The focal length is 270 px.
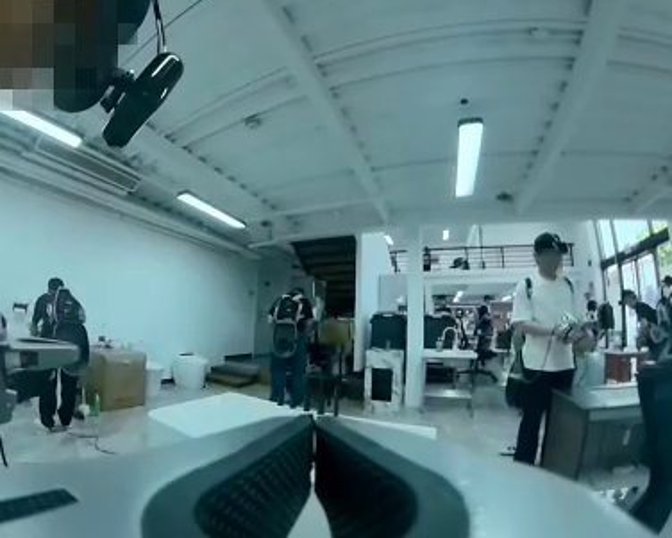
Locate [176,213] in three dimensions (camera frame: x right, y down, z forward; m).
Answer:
(-2.683, -0.965, 4.107)

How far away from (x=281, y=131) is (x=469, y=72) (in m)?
1.696

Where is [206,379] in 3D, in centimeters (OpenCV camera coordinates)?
(-228.2, 195.3, 424.7)

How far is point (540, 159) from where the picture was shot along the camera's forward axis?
241.0cm

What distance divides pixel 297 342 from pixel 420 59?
10.492ft

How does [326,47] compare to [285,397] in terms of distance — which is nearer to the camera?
[326,47]

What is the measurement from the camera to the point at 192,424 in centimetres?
119.4

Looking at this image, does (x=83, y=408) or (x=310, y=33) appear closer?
(x=310, y=33)

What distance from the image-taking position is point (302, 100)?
2075 millimetres

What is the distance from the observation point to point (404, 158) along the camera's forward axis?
285.8cm

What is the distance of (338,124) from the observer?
2.112 m

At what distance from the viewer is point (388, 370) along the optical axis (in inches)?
129.94

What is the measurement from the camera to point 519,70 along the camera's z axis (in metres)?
1.555

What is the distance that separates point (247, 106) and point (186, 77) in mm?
557

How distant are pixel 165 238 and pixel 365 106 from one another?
12.111 ft

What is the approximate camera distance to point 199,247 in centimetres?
464.5

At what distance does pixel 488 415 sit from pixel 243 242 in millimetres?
5083

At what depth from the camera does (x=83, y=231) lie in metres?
2.762

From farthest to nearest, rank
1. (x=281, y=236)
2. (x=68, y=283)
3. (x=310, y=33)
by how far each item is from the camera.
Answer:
(x=281, y=236) → (x=68, y=283) → (x=310, y=33)

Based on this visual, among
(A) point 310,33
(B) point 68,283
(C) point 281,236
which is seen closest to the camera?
(A) point 310,33

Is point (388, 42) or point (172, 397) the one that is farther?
point (172, 397)

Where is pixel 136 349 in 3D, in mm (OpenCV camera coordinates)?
(-2987, 1187, 3366)

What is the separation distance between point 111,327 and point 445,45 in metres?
4.778
